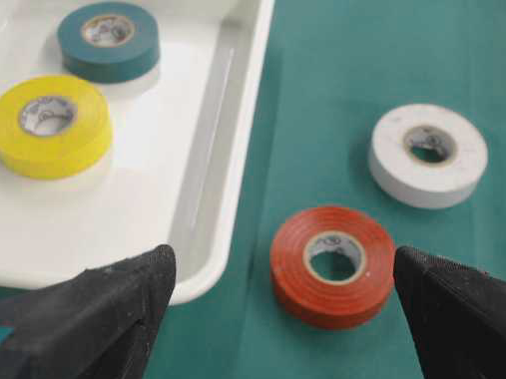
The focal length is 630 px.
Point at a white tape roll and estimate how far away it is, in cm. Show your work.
Pixel: (412, 132)
Edges: (374, 129), (477, 181)
Size in the image = √((477 - 374)² + (181 - 129)²) = 115 px
Physical size ≈ 7.5 cm
Depth = focal length × physical size / size in the image = 630 × 7.5 / 115 = 41.1 cm
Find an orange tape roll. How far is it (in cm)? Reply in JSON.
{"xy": [326, 303], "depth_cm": 34.6}
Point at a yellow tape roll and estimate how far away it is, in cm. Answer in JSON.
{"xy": [49, 124], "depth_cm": 42.1}
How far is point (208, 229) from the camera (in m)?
0.362
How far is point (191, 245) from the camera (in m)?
0.381
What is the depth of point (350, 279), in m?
0.356
